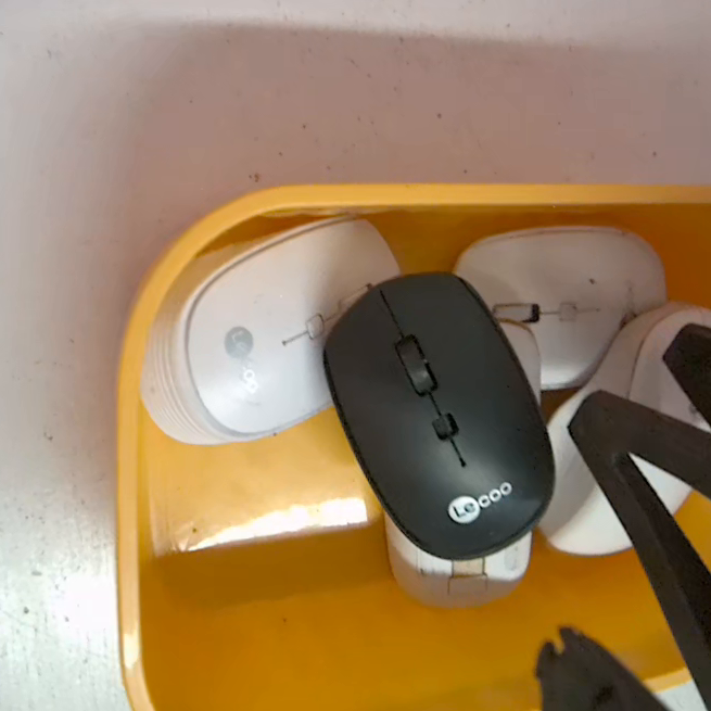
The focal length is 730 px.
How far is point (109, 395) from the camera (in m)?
0.249
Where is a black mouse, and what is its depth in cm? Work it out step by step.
Position in the image: (433, 393)
Edge pixels: (376, 285), (506, 545)
Size in the image = √((506 - 376)² + (545 - 285)²) = 291 px
True size ≈ 8.7 cm
Depth = focal length · true size / size in the image = 730 · 8.7 / 291 = 21.8 cm
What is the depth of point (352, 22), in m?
0.263
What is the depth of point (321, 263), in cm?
24.0
